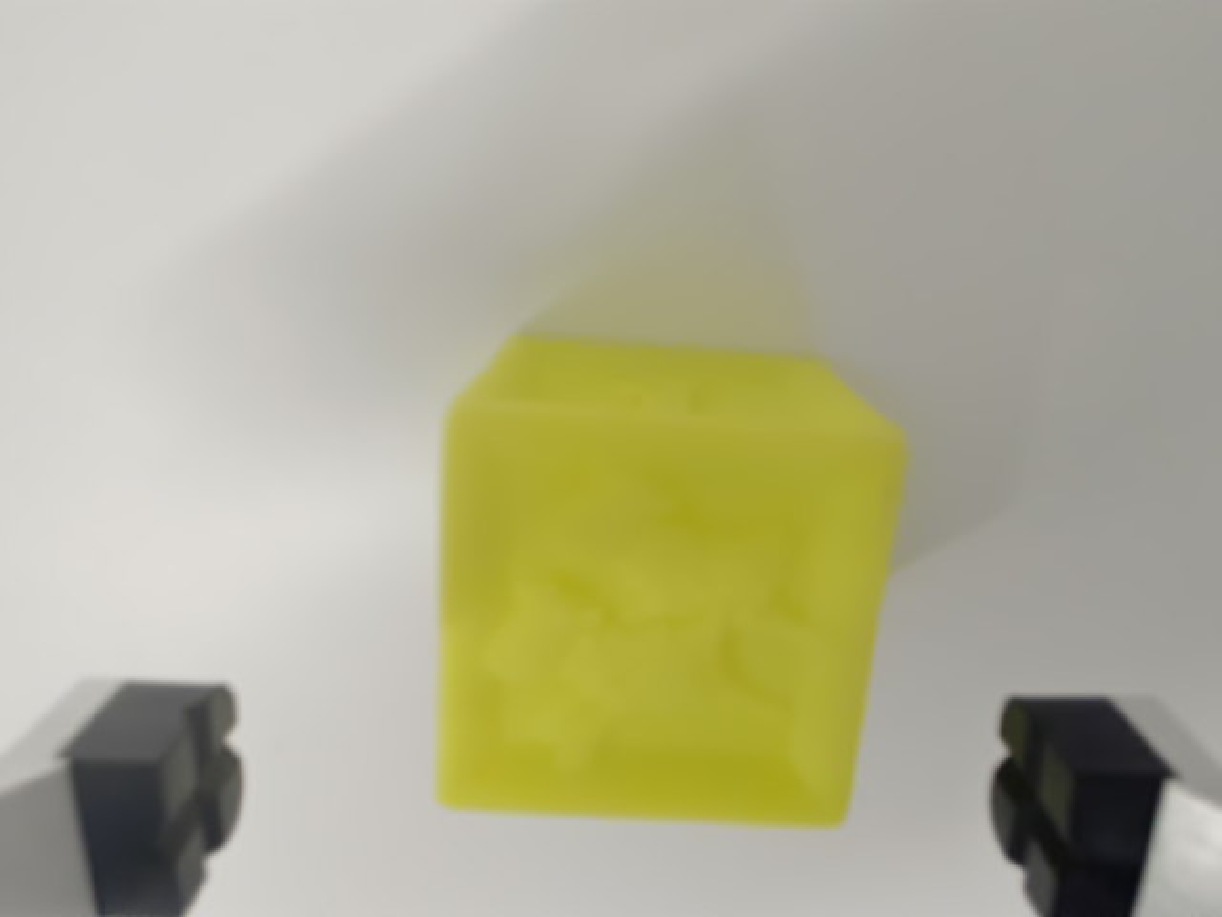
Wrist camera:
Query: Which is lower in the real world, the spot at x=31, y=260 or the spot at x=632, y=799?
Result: spot at x=31, y=260
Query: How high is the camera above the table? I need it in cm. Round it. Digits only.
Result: 16
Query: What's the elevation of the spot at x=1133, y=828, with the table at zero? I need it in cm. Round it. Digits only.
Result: 8
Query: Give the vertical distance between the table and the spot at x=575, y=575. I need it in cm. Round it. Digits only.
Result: 5
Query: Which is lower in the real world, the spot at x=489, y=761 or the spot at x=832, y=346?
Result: spot at x=832, y=346
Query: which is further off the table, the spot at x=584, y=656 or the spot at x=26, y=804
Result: spot at x=26, y=804
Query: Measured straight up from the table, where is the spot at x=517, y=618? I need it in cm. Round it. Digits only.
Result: 5
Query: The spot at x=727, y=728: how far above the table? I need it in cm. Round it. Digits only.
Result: 5
